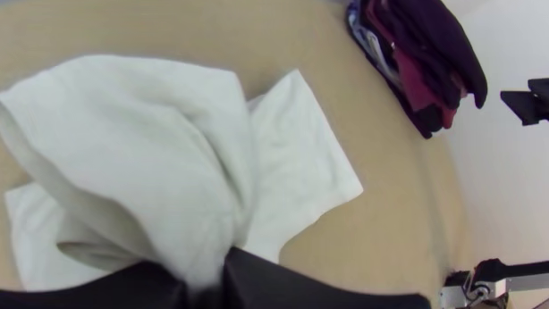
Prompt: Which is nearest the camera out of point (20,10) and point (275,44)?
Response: point (20,10)

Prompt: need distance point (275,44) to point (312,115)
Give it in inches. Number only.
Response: 5.4

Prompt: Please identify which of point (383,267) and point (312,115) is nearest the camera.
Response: point (312,115)

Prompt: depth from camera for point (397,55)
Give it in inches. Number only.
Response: 21.0

